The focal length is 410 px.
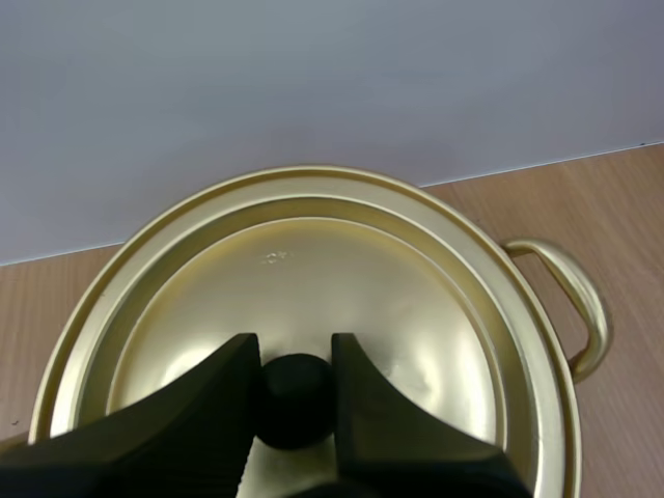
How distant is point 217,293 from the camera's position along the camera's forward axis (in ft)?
0.482

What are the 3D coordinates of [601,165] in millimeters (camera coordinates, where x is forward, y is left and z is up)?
(258, -169, 53)

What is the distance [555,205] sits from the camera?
0.810 ft

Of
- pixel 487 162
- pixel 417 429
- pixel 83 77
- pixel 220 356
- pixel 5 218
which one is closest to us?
pixel 417 429

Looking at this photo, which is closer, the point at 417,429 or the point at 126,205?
the point at 417,429

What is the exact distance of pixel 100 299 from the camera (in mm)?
147

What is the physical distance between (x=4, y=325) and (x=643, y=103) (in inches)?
14.71

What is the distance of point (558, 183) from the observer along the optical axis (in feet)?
0.831

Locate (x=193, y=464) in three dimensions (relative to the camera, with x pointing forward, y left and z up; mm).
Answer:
(77, 28, -42)

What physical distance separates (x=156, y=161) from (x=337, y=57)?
9.2cm

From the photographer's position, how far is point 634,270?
23.0 centimetres

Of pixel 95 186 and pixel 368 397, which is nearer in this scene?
pixel 368 397

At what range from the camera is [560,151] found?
0.250 metres

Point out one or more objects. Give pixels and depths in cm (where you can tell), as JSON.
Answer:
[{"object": "thin loop handle", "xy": [579, 306]}, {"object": "black knob", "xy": [295, 405], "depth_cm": 11.1}]

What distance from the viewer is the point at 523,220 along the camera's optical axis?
0.798 feet

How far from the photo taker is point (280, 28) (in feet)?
0.433

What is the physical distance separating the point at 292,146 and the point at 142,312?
98mm

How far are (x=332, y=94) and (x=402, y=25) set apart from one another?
3.8cm
